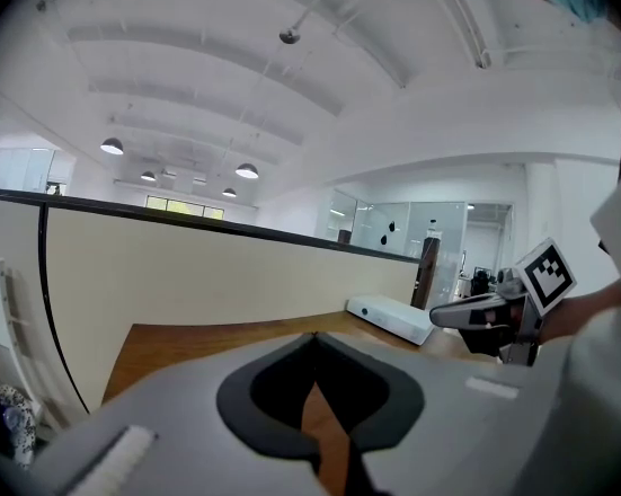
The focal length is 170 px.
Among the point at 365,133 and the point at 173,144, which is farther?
the point at 173,144

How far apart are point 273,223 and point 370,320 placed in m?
5.119

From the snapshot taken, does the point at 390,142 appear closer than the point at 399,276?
No

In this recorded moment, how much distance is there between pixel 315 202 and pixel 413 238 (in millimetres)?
2574

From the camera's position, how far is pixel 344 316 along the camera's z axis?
0.651m

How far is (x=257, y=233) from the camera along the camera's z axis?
46.8 centimetres

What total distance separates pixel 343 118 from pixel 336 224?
8.268 feet

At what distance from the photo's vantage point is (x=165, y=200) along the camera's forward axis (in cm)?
442.3

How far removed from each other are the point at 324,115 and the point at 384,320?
13.811 feet

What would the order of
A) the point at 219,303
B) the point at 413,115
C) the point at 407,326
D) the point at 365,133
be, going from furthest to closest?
1. the point at 365,133
2. the point at 413,115
3. the point at 407,326
4. the point at 219,303

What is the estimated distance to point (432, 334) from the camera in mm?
551

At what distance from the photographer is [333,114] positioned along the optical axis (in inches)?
123.08

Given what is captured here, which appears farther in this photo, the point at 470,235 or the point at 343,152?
the point at 470,235

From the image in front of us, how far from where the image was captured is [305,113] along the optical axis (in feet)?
10.572

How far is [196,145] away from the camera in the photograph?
12.654 feet

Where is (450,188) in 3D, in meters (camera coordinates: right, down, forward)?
(3.144, -1.352, 3.063)

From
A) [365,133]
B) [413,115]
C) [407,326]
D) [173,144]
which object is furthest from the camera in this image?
[173,144]

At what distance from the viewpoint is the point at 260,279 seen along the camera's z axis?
1.590ft

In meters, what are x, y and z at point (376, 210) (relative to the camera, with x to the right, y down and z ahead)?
(1.921, -1.102, 4.660)

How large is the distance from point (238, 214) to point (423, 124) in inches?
221.05

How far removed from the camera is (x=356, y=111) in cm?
278.3

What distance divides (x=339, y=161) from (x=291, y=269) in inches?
124.80

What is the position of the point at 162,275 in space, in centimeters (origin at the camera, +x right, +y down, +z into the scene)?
(-35.6, 6.6, 33.5)
